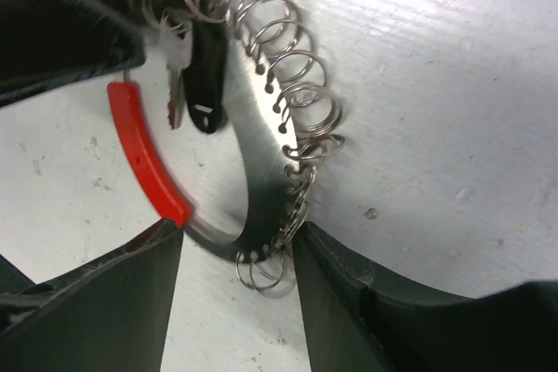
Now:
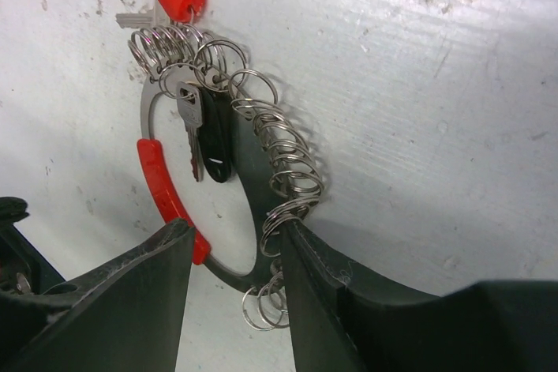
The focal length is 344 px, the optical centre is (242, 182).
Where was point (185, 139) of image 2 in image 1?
[164, 78]
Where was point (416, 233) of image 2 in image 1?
[427, 167]
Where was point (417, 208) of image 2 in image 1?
[430, 140]
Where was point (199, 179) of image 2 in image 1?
[175, 126]
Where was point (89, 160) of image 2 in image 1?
[36, 110]
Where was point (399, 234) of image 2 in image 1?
[409, 170]
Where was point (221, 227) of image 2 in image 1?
[202, 177]
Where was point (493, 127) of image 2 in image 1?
[521, 44]
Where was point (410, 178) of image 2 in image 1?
[426, 106]
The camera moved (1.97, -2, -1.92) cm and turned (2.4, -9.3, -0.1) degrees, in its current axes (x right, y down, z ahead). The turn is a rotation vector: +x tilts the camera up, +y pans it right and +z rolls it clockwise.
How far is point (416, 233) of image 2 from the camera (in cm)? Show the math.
Match in image 1: (427, 167)
Lens distortion: small
Corrected for the turn = (427, 167) rotated by (-2.4, 9.3, 0.1) degrees = (506, 181)
Parallax in x = 506 - 416 = 90 px
Pixels from centre = 506 - 242 = 264 px
Depth = (focal length * move right - pixels from centre * move ahead) / parallax = (344 * 1.97 - 264 * (-1.92)) / 90 = (677.68 - (-506.88)) / 90 = 1184.56 / 90 = 13.2 cm
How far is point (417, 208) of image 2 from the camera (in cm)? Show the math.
Match in image 1: (430, 140)
Lens distortion: small
Corrected for the turn = (430, 140) rotated by (-2.4, 9.3, 0.1) degrees = (509, 151)
Parallax in x = 509 - 417 = 92 px
Pixels from centre = 509 - 242 = 267 px
Depth = (focal length * move right - pixels from centre * move ahead) / parallax = (344 * 1.97 - 267 * (-1.92)) / 92 = (677.68 - (-512.64)) / 92 = 1190.32 / 92 = 12.9 cm
